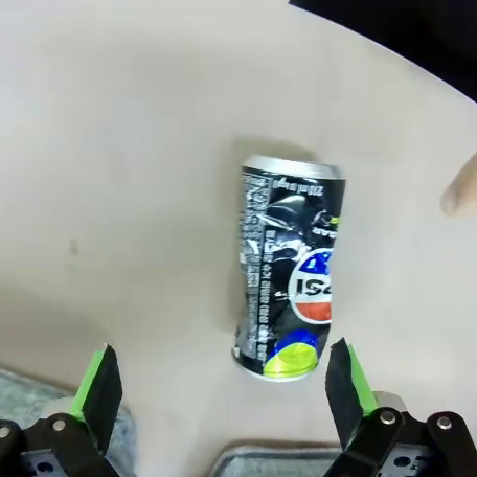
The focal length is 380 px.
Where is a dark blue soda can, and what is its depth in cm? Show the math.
Position in the image: (287, 268)
Edge pixels: (240, 265), (330, 274)
Apparent size = sqrt((330 - 240)**2 + (274 - 265)**2) = 90 px
Physical size ~ 4.4 cm
Depth = focal length * physical size / apparent size = 380 * 4.4 / 90 = 18.6 cm
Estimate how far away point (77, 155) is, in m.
0.198
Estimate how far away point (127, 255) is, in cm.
21.6
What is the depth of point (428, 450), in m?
0.081
